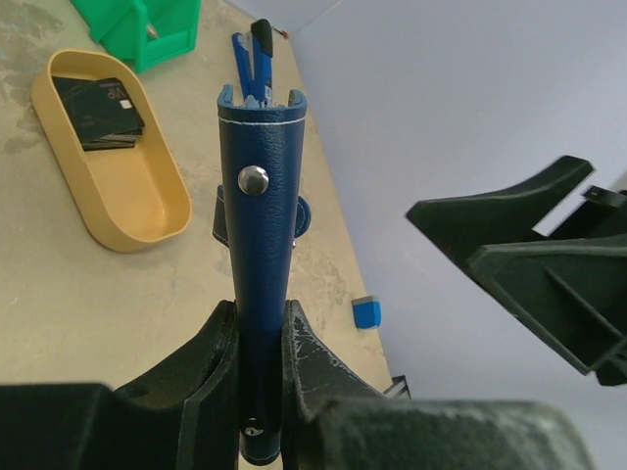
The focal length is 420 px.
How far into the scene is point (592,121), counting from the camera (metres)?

It's roughly 0.628 m from the lens.

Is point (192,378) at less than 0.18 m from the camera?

Yes

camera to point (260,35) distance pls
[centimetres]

About 65.8 cm.

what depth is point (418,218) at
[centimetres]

Close to 24.7 cm.

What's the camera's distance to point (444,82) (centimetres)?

Roughly 73.7 cm from the viewpoint.

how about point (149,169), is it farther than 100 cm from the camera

No

